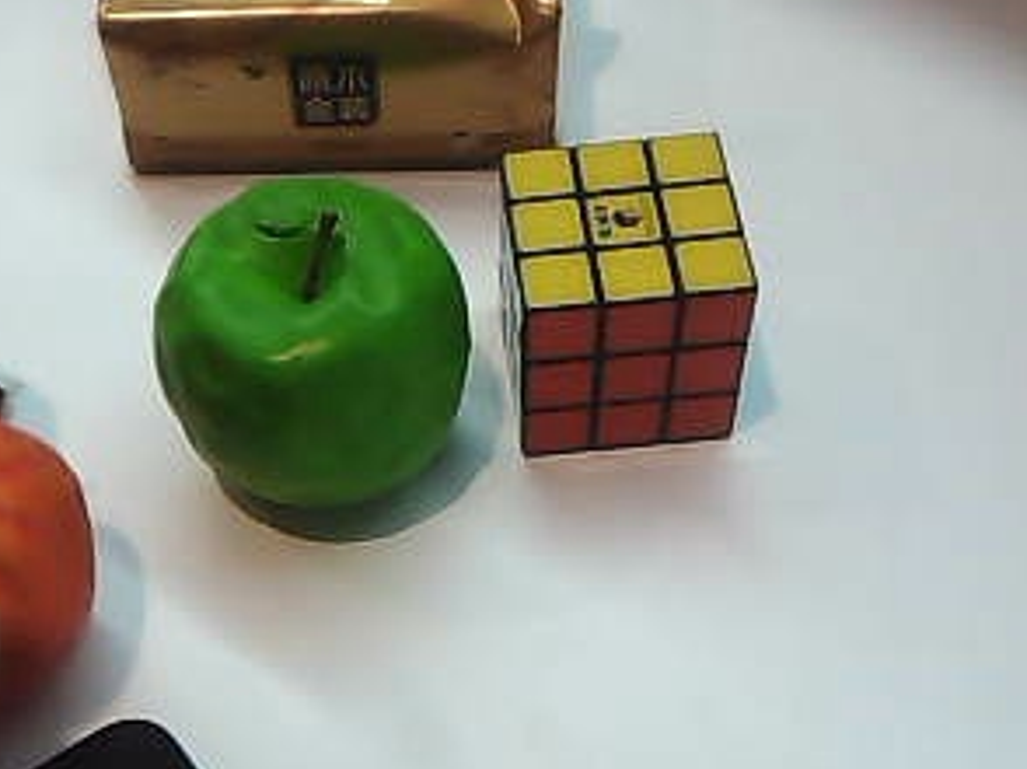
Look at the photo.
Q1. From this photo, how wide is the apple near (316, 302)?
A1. It's about 7.6 centimetres across.

